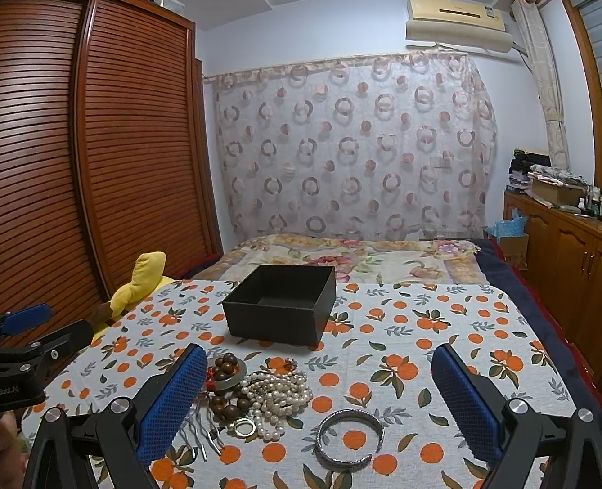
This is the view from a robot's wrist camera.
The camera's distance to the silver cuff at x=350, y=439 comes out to 7.7in.
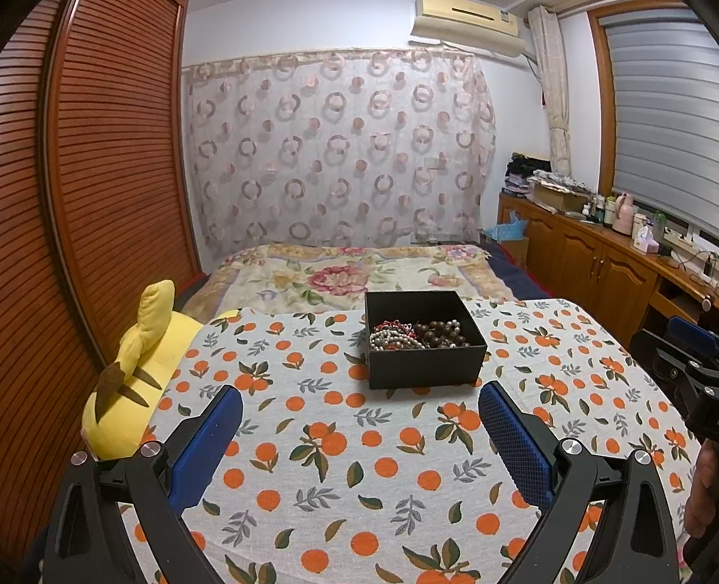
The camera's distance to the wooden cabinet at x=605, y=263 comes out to 44.6in.
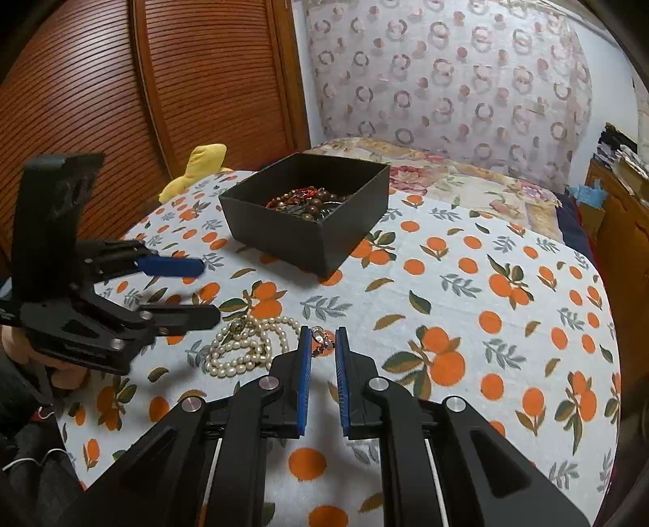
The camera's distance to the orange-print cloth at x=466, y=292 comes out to 7.1in.
